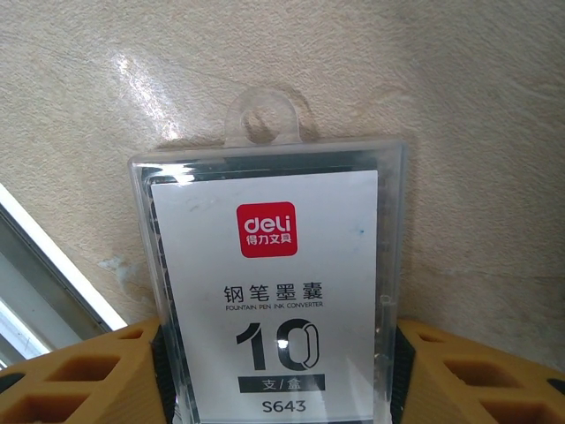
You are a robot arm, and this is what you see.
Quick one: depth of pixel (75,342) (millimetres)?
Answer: around 98 mm
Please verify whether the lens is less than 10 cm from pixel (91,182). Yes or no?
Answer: yes
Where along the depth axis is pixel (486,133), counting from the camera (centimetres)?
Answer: around 7.2 cm
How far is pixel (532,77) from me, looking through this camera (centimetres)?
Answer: around 6.8 cm
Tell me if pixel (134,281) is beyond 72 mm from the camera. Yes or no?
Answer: yes
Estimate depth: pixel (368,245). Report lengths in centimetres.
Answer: around 7.3 cm
